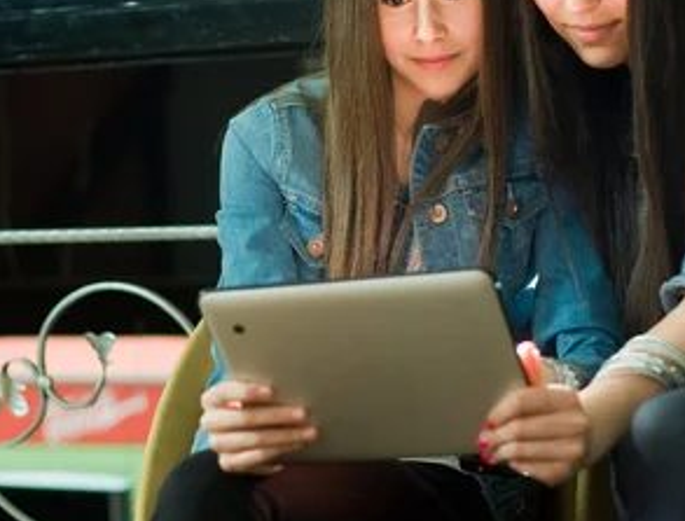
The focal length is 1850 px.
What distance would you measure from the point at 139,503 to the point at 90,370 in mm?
4144

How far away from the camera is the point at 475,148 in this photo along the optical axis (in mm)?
1839

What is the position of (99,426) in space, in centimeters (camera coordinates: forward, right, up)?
(583, -76, -52)

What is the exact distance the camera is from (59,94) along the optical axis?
18.8 ft

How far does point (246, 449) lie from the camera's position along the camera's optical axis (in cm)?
157

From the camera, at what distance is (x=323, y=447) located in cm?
160

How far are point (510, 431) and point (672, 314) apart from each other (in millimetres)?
194

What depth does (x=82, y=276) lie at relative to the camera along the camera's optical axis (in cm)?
580

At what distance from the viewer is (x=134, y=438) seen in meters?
5.84

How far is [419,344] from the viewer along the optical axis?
146 cm

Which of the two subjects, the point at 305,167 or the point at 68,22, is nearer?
the point at 305,167

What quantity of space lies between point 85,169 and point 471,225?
13.1ft

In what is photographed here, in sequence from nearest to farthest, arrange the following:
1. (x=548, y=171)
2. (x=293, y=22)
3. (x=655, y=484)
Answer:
(x=655, y=484), (x=548, y=171), (x=293, y=22)

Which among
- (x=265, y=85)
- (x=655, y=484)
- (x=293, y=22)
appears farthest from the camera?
(x=265, y=85)

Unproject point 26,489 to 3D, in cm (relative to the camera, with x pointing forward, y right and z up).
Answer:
(608, -103, -75)

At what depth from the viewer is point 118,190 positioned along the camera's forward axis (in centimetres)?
567

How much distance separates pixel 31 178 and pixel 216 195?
653 mm

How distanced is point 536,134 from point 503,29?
108 mm

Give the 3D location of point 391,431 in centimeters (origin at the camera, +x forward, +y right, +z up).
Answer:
(155, 4, -14)

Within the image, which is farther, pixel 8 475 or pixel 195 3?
pixel 8 475

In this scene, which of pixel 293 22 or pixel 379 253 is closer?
pixel 379 253

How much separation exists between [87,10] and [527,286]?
1.77 meters

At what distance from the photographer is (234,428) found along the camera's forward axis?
157 centimetres
